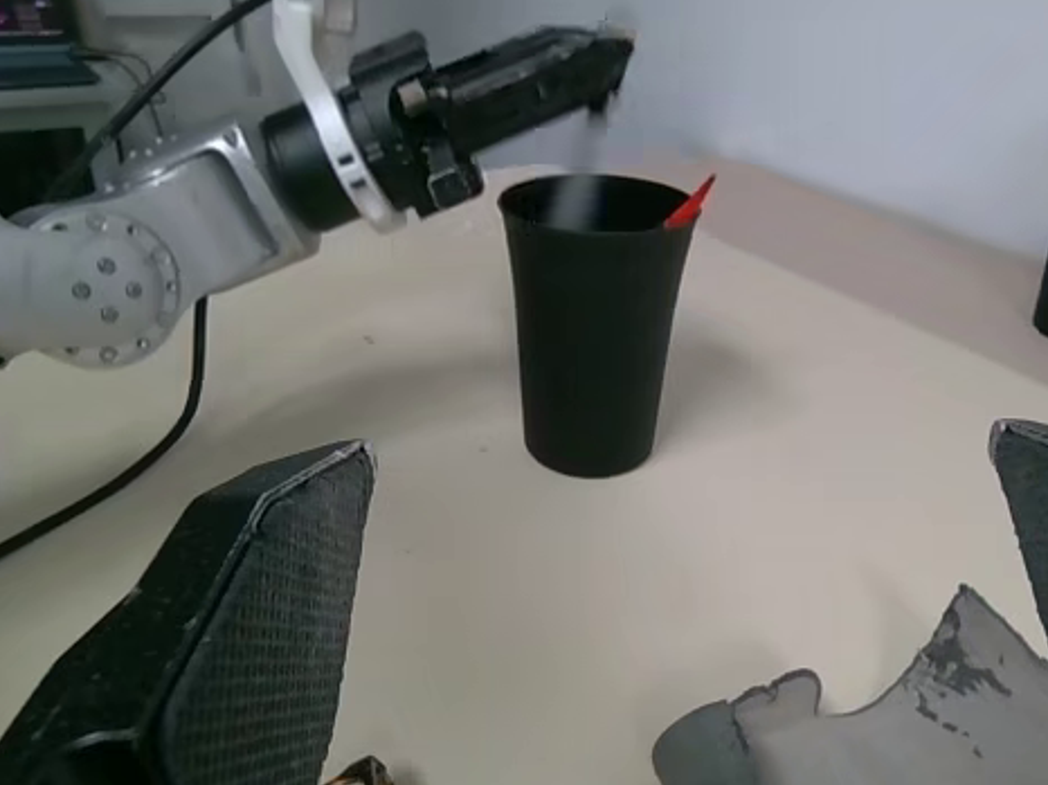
Operator: How must the black cup seen at [603, 327] translate in the camera frame (left/right, up/down, forward/back) to arrive where the red-tipped marker seen at [689, 212] is?
Robot: right 33 mm, up 45 mm, forward 0 mm
Operator: Is the 140 mm opening of the gripper too small for the black cup? True or false?
Robot: false
